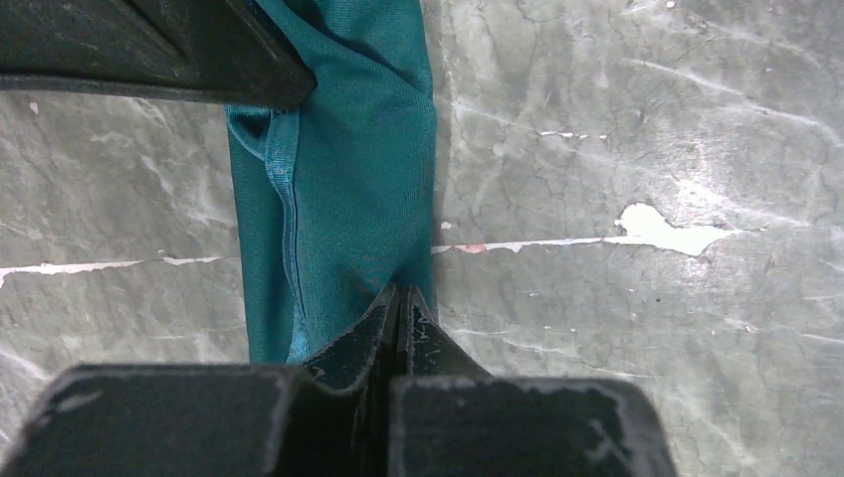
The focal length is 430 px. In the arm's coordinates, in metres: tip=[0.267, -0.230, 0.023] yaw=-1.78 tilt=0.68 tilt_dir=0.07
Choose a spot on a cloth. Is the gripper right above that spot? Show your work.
Cloth: pixel (332, 159)
Where the gripper would land: (412, 279)
Error right in the image ≈ -0.025 m
Error up in the image ≈ 0.045 m
Image right, in the arm's axes = (cos(yaw), sin(yaw)) = (cos(-1.78), sin(-1.78)) = (-0.208, -0.978)
Image up, in the arm's axes = (-sin(yaw), cos(yaw)) = (0.978, -0.208)
Move = error right × image right + error up × image up = -0.025 × (-0.208, -0.978) + 0.045 × (0.978, -0.208) = (0.049, 0.015) m
Target = tip + move = (0.267, -0.230) + (0.049, 0.015) = (0.316, -0.215) m
Distance to move = √(0.049² + 0.015²) = 0.051 m
Lined up (within 0.02 m)? 0.051 ≥ 0.02, so no
